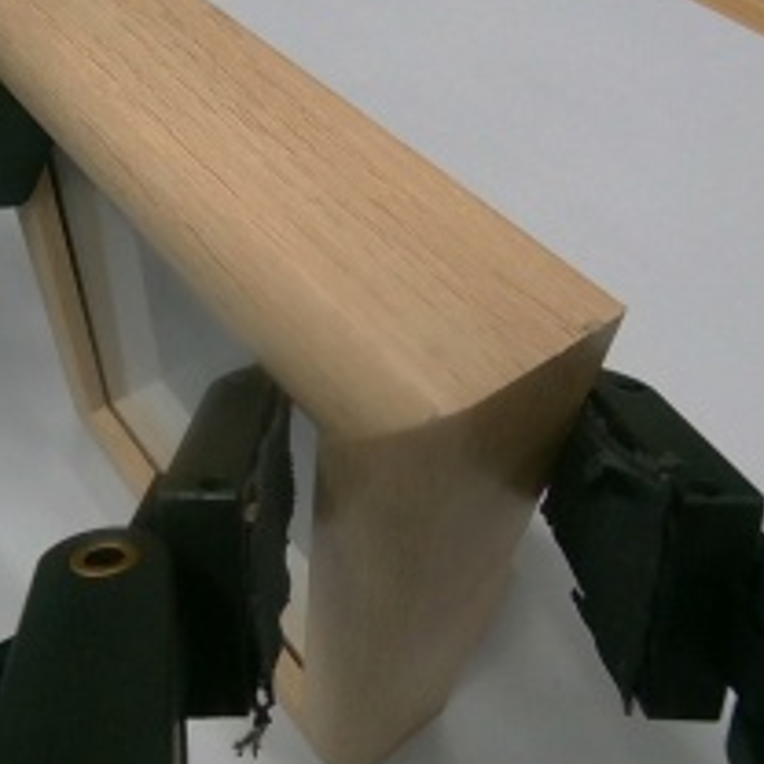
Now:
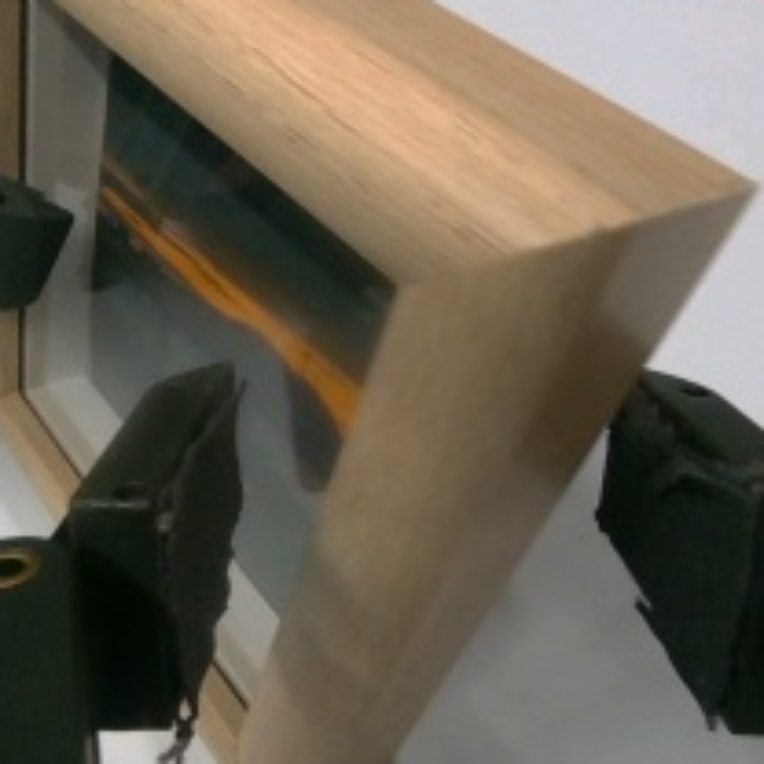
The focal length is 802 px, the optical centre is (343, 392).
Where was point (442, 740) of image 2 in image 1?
hidden
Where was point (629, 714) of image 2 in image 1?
hidden
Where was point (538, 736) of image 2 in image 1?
hidden
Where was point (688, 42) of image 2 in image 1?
out of view
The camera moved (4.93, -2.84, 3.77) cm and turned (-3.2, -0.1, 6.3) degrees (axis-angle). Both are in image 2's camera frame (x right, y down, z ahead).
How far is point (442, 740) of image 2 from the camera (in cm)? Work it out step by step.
Same point in image 1: hidden, so can't triangulate
Estimated depth ≈ 15.1 cm
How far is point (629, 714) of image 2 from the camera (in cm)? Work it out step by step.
Same point in image 1: hidden, so can't triangulate
Estimated depth ≈ 15.2 cm
